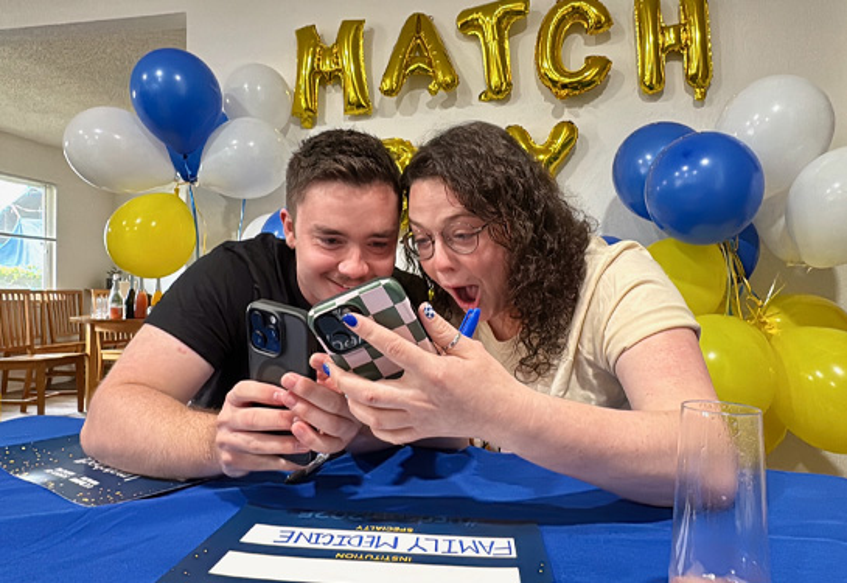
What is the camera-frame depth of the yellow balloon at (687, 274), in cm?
219.9
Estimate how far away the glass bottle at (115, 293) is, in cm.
495.3
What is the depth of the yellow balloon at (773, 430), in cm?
223.7
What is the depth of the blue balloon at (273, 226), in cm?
257.3
